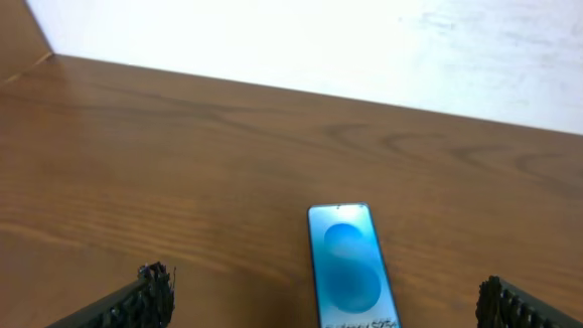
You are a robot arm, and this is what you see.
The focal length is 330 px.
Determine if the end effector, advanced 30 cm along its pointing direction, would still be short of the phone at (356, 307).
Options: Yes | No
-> No
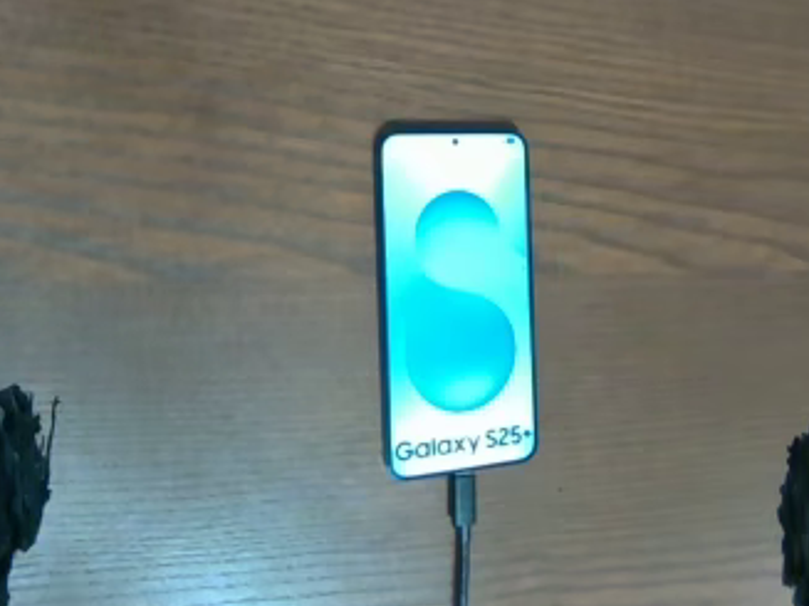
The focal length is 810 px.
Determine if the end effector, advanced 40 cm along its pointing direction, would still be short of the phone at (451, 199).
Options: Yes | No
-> No
